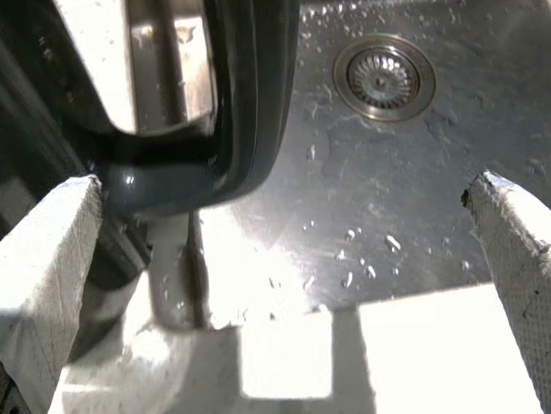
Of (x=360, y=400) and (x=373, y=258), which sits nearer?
(x=360, y=400)

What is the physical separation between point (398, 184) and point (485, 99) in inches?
5.61

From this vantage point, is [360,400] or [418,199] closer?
[360,400]

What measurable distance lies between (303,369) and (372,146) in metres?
0.300

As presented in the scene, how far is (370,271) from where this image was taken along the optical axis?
45.1cm

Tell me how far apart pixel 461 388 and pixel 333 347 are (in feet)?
0.220

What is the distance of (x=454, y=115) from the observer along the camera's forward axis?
20.42 inches

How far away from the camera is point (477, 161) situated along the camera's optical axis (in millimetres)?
498

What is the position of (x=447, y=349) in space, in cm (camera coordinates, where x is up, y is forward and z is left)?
(-7.4, 25.7, -8.9)

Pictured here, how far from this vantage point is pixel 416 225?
0.469m

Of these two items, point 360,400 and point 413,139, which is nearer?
point 360,400

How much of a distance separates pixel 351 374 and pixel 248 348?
0.054 meters

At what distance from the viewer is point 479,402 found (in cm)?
24.9

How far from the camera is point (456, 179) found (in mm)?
489

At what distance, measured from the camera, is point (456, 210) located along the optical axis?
477 millimetres

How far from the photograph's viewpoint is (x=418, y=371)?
0.831 feet

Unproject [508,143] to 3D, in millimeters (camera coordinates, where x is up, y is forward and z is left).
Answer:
(64, 508, -235)
